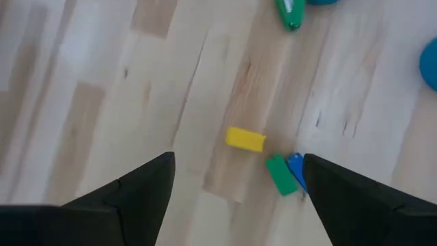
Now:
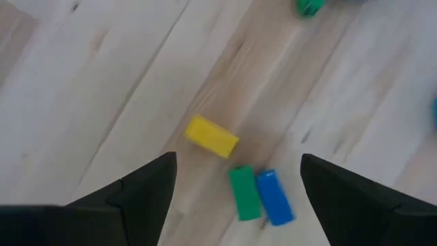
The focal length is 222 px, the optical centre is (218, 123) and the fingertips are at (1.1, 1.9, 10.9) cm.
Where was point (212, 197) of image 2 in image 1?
[258, 184]
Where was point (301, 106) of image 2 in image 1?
[307, 99]
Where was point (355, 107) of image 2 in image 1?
[351, 88]
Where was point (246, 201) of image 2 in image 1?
[283, 182]
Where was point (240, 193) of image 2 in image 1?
[277, 175]
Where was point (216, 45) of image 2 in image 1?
[231, 69]
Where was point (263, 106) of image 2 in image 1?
[278, 106]
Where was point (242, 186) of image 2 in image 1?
[277, 170]
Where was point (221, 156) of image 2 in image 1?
[257, 151]
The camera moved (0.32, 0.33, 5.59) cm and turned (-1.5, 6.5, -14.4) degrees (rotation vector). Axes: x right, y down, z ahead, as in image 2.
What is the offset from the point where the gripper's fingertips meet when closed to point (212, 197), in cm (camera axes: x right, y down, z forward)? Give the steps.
Match in image 1: (258, 184)
Lens distortion: small
Without the rotation = (258, 184) rotated by (1.5, -6.5, 14.4) degrees = (217, 182)
Disparity in y = 182 - 197 = -15 px
Pixels from centre = 182 - 123 = 59 px
Depth = (focal length × move down - pixels from centre × move ahead) / disparity = (222 × 0.33 - 59 × 5.59) / (-15) = (73.26 - 329.81) / (-15) = -256.55 / (-15) = 17.1 cm
Right of the camera = (x - centre x) × depth / focal length = (212 - 218) × 17.1 / 222 = -0.5 cm
Down from the camera = (y - centre y) × depth / focal length = (197 - 123) × 17.1 / 222 = 5.7 cm
Offset = (right, down, depth) - fingertips = (-0.5, 5.7, 17.1) - (1.1, 1.9, 10.9) = (-1.6, 3.8, 6.2) cm
Between the fingers? no
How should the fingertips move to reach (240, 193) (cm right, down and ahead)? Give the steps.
Match in image 1: (277, 175)
Lens distortion: small
Without the rotation = (277, 175) rotated by (1.5, -6.5, 14.4) degrees = (237, 178)
Disparity in y = 178 - 193 = -15 px
Pixels from centre = 178 - 123 = 55 px
Depth = (focal length × move down - pixels from centre × move ahead) / disparity = (222 × 0.33 - 55 × 5.59) / (-15) = (73.26 - 307.45) / (-15) = -234.19 / (-15) = 15.6 cm
Right of the camera = (x - centre x) × depth / focal length = (240 - 218) × 15.6 / 222 = 1.5 cm
Down from the camera = (y - centre y) × depth / focal length = (193 - 123) × 15.6 / 222 = 4.9 cm
Offset = (right, down, depth) - fingertips = (1.5, 4.9, 15.6) - (1.1, 1.9, 10.9) = (0.4, 3.0, 4.7) cm
Between the fingers? no
